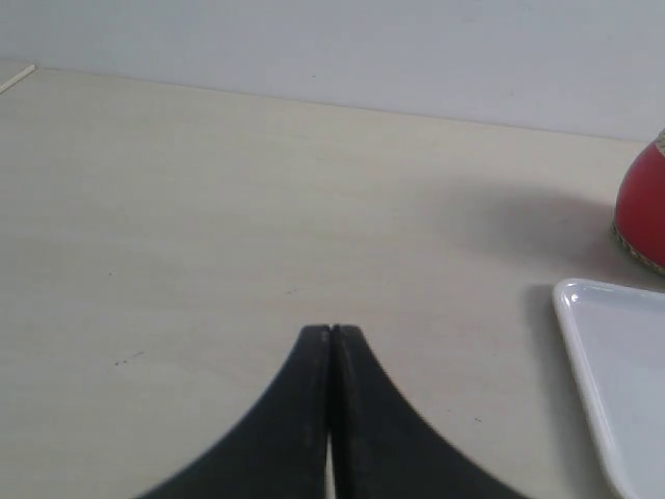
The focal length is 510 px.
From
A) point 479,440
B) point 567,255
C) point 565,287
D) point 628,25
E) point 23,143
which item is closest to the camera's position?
point 479,440

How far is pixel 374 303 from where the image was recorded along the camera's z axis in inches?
14.93

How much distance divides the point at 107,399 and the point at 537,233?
1.248 feet

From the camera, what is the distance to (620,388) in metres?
0.341

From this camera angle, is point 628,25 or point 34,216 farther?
point 628,25

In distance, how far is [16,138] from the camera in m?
0.510

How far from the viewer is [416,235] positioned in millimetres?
455

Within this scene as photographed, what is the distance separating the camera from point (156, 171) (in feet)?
1.611

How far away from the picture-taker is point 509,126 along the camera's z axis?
0.676m

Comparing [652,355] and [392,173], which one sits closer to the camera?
[652,355]

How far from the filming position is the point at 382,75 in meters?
0.644

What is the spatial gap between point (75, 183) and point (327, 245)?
0.765 ft

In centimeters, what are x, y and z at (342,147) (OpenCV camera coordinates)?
(1.3, -8.9, 57.6)

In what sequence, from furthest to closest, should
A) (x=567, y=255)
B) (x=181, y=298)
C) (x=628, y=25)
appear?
(x=628, y=25) → (x=567, y=255) → (x=181, y=298)

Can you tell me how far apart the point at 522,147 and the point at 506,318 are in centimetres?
31.3

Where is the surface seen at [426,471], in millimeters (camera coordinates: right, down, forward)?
(12, 30, 64)

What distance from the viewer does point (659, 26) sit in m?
0.595

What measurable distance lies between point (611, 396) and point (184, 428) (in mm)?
267

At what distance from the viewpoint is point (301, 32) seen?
2.024 feet

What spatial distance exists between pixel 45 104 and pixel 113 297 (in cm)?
33.4

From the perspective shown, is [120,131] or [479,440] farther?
[120,131]

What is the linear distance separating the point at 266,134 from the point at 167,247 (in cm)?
22.0

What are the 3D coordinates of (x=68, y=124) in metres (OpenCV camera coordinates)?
(-0.277, -0.108, 0.545)
